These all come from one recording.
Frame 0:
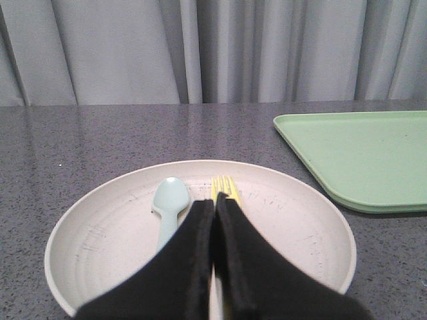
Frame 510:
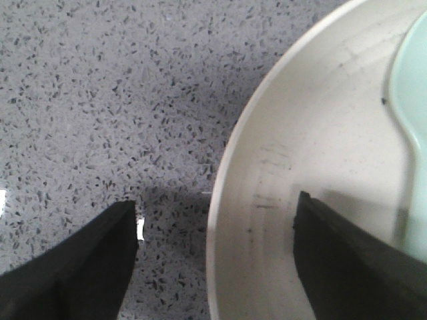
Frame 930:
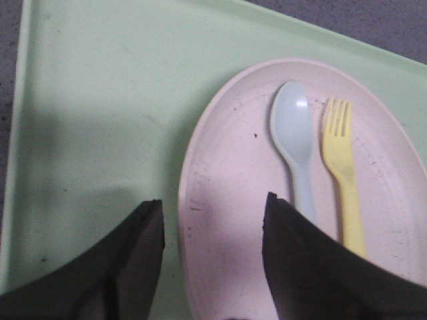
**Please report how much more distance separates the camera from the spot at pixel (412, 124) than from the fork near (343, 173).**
About 0.084 m

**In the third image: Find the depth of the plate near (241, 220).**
About 0.175 m

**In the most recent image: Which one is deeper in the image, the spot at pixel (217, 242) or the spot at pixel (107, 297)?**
The spot at pixel (217, 242)

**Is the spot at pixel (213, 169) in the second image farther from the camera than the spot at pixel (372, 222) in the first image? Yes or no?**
No

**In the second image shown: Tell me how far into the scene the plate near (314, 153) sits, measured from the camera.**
About 0.133 m

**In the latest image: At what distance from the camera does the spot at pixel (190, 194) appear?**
About 0.160 m

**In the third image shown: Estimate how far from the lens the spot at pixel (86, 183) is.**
About 0.145 m

